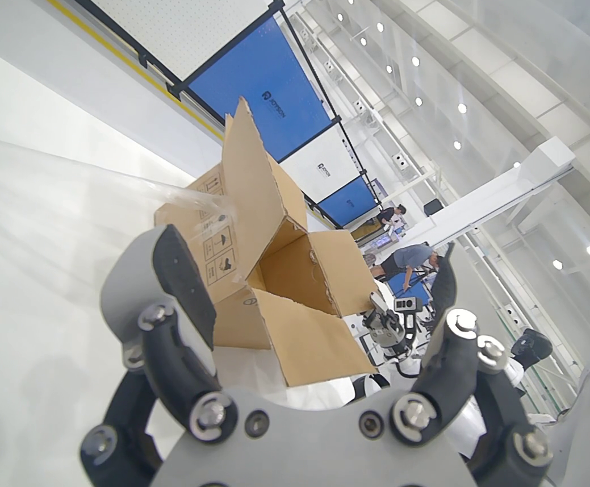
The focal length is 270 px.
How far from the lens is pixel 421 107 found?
6596 millimetres

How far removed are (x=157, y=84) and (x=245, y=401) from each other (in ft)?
8.861

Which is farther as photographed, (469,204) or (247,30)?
(469,204)

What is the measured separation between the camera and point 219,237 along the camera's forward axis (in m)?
0.352

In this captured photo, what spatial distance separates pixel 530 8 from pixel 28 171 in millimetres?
6607

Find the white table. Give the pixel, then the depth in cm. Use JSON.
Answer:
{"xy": [24, 284], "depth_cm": 28.2}

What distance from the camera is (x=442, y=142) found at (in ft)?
21.683

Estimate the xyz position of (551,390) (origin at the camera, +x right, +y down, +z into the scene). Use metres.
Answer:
(5.750, 3.355, 5.435)

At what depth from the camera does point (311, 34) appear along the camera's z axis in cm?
654.9

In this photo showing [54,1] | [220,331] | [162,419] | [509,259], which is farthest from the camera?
[509,259]

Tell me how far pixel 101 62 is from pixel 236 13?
3.406 feet

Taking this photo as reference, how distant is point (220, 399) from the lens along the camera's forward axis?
0.064 metres

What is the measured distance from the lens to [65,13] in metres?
1.549

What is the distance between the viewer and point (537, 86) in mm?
4251

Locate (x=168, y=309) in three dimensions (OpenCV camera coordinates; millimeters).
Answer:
(-37, 19, 82)

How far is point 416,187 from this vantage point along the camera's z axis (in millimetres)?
6793

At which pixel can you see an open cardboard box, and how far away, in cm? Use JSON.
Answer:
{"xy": [309, 331], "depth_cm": 37.4}

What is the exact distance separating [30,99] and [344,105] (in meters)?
7.200

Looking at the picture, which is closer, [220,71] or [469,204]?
[220,71]
